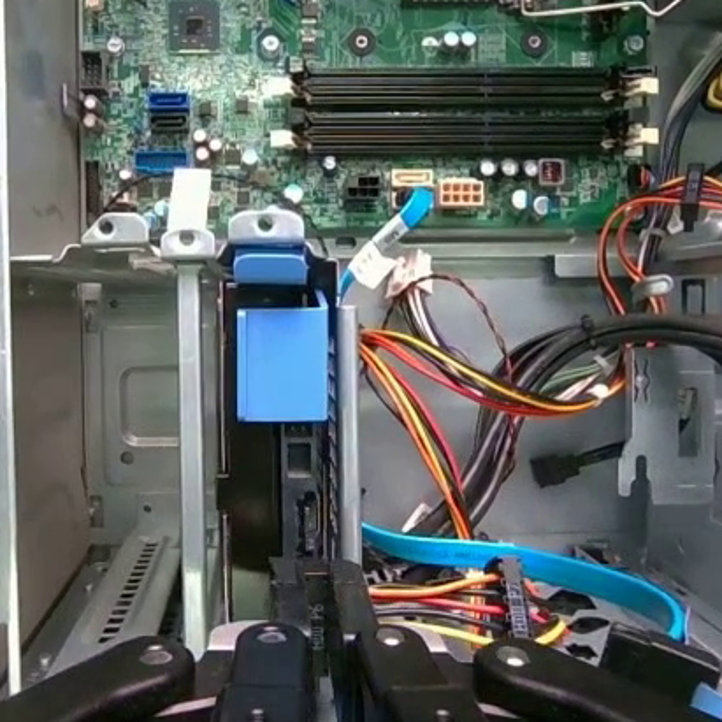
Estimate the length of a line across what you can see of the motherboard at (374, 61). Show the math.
Physical size ~ 24.1 cm
Edge pixels: (81, 61), (645, 61)
Apparent size = 645 - 81 = 564 px
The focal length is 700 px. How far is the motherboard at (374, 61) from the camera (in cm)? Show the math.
Depth = focal length * physical size / apparent size = 700 * 24.1 / 564 = 29.9 cm
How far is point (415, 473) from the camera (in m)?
0.315
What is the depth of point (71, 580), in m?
0.256
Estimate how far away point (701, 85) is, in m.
0.285
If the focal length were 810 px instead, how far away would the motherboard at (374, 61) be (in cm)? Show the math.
Depth = focal length * physical size / apparent size = 810 * 24.1 / 564 = 34.6 cm
